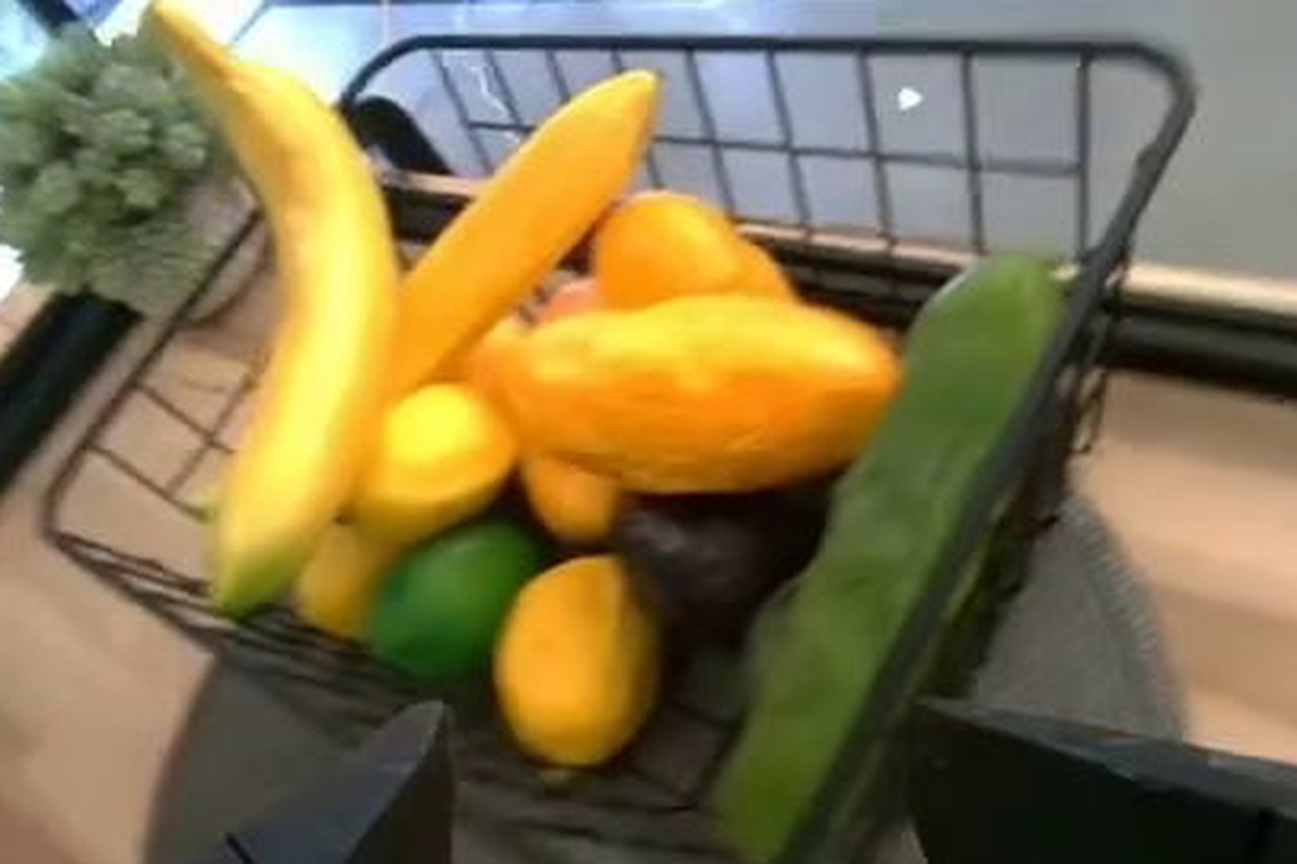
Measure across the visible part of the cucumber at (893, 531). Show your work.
Physical size ≈ 15.9 cm
Opposite edges: (740, 854), (1024, 258)
Size in the image = √((1024 − 740)² + (854 − 258)²) = 660 px
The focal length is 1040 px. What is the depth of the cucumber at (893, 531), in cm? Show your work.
Distance from the camera = focal length × physical size / size in the image = 1040 × 15.9 / 660 = 25.1 cm
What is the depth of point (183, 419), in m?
0.54
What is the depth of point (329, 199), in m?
0.34
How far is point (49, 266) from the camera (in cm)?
52.3
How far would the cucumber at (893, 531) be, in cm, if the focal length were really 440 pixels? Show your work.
Distance from the camera = focal length × physical size / size in the image = 440 × 15.9 / 660 = 10.6 cm
